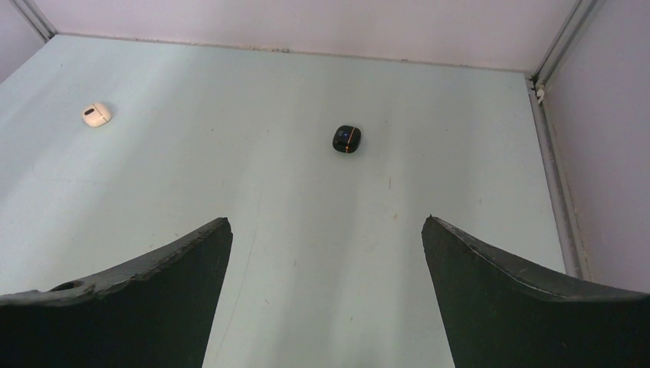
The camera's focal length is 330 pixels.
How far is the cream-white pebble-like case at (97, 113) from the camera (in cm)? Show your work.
Physical span ≈ 4.6 cm
Edge pixels: (84, 120), (107, 109)
Span in the image = sqrt((107 - 84)^2 + (120 - 109)^2) = 25 px
Depth = focal length * physical span / span in the image = 330 * 4.6 / 25 = 60.7 cm
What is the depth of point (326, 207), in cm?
50.7
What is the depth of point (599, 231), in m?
0.454
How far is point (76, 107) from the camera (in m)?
0.659
